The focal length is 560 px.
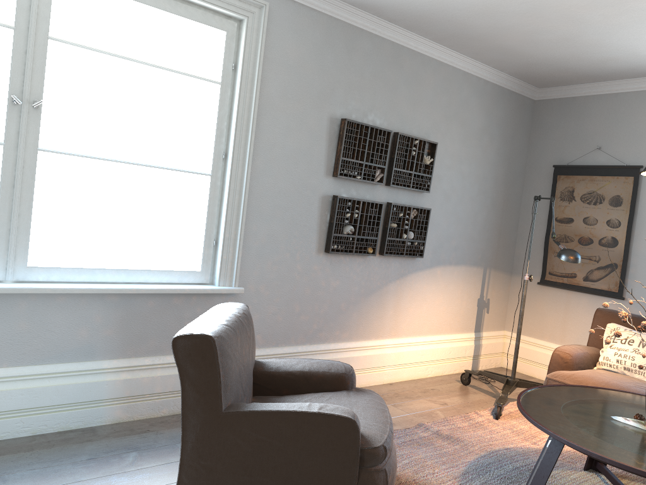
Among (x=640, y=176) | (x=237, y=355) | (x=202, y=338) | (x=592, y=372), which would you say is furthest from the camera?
(x=640, y=176)

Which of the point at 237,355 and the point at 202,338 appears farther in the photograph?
the point at 237,355

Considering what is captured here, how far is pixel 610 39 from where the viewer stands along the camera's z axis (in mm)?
3903

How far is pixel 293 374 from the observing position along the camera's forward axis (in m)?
2.78

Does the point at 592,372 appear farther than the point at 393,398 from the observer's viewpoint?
No

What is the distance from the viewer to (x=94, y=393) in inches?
120

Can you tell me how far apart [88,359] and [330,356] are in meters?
1.73

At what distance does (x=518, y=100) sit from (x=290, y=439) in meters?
4.30

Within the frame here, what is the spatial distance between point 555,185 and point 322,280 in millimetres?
2614

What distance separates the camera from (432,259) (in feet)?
15.7

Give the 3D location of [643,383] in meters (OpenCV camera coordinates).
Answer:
(2.10, 0.95, 3.66)

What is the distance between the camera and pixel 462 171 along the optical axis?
4.91 metres

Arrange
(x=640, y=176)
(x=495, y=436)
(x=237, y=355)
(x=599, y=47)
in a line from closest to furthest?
1. (x=237, y=355)
2. (x=495, y=436)
3. (x=599, y=47)
4. (x=640, y=176)

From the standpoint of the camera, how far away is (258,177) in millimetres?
3605

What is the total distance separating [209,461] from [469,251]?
3.51 m

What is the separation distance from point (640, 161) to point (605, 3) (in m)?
1.86

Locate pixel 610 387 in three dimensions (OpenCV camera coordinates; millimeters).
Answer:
(1836, 948, 3575)

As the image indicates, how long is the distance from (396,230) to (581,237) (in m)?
1.87

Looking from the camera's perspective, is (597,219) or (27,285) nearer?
(27,285)

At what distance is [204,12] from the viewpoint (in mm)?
3296

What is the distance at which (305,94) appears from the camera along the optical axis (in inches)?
148

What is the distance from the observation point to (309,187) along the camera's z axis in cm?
387

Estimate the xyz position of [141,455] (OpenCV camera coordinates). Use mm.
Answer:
(-904, 1080, 2790)
